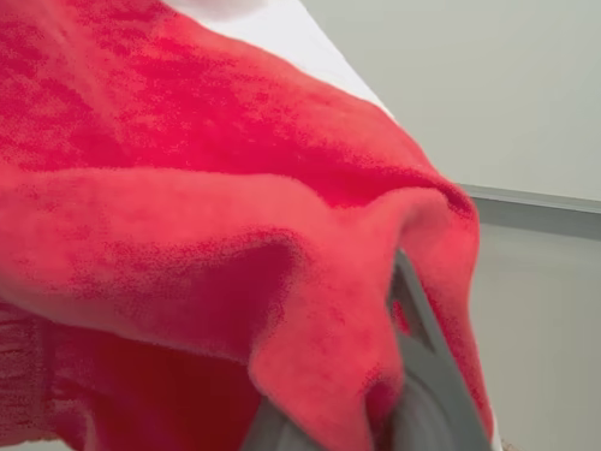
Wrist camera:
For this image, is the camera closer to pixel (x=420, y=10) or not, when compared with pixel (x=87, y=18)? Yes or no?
no
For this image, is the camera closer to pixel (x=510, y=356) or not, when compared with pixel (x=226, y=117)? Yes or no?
no
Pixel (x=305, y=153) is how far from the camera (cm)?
approx. 11.1 cm
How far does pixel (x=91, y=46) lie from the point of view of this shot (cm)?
approx. 11.6 cm
